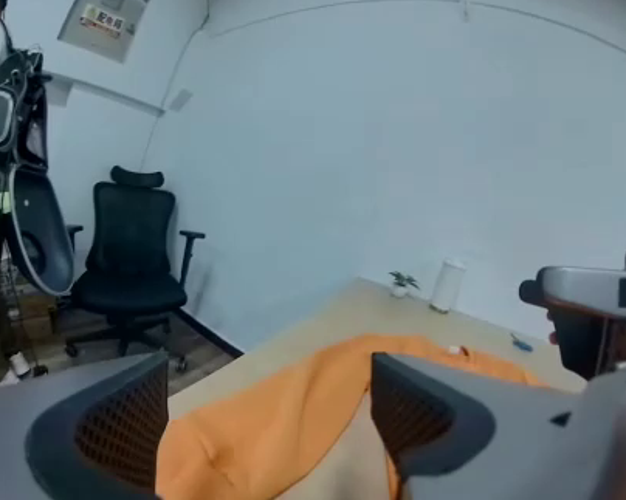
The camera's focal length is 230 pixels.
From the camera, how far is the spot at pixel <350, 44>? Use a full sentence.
From the lens, the spot at pixel <350, 44> is about 36.2 inches away.
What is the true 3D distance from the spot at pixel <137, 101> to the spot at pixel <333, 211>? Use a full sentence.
The actual distance between the spot at pixel <137, 101> and the spot at pixel <333, 211> is close to 57.7 inches.
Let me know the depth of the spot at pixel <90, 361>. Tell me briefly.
The depth of the spot at pixel <90, 361> is 30.6 inches.
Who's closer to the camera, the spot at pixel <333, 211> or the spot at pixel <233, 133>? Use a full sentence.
Comparing how far the spot at pixel <333, 211> and the spot at pixel <233, 133> are from the camera, the nearer is the spot at pixel <333, 211>.
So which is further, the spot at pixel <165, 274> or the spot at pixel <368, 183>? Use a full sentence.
Between the spot at pixel <165, 274> and the spot at pixel <368, 183>, the more distant from the lens is the spot at pixel <165, 274>.
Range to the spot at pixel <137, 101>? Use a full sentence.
The spot at pixel <137, 101> appears at a camera distance of 43.4 inches.
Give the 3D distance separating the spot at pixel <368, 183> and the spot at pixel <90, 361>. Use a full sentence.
A straight line from the spot at pixel <368, 183> to the spot at pixel <90, 361> would be 61.5 inches long.
